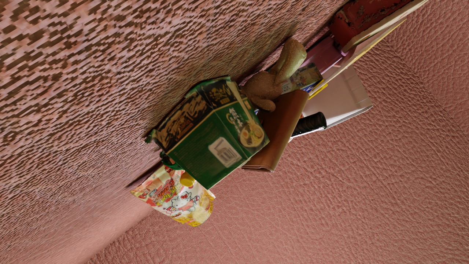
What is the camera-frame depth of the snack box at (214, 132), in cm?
44.2
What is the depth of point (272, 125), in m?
0.507
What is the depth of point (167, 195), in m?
0.724
